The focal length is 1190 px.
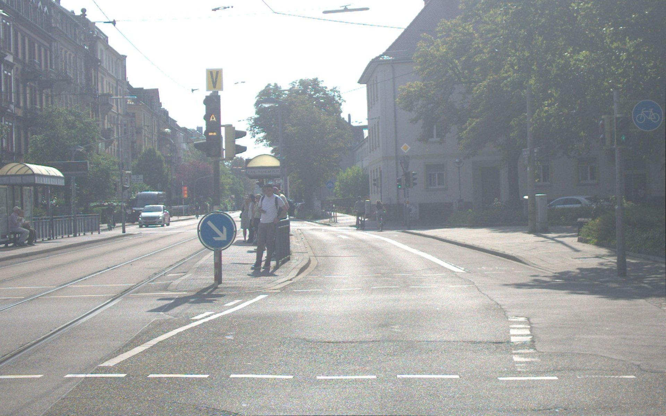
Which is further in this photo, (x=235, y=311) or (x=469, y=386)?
(x=235, y=311)

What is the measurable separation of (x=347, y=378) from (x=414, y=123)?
66483mm

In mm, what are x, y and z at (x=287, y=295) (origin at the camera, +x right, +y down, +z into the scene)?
(-680, 1448, 18826)

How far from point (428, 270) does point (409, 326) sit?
1185 centimetres

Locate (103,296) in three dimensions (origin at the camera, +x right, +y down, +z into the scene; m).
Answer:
(-3.63, 1.48, 19.03)

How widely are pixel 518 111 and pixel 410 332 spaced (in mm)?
41493

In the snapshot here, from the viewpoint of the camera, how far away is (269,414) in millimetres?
8294

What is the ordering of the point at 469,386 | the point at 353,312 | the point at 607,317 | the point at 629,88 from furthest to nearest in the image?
the point at 629,88
the point at 353,312
the point at 607,317
the point at 469,386

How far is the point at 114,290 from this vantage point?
2040 cm

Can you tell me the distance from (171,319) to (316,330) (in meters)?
2.43

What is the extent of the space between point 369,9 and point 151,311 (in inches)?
1100

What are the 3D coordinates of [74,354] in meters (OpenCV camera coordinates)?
(-2.51, 1.46, 11.64)

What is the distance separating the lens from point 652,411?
8.46 m

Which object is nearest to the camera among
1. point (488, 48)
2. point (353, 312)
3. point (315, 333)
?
point (315, 333)

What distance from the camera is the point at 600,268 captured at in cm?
2516

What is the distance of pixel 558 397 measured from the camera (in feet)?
29.3

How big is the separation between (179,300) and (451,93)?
192 ft

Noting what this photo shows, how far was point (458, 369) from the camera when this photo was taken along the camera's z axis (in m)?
10.5

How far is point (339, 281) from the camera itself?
72.3 feet

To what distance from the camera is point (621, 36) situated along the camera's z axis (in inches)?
1230

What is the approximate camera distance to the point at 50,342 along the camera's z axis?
12.9 meters

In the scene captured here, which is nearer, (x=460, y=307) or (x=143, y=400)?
(x=143, y=400)
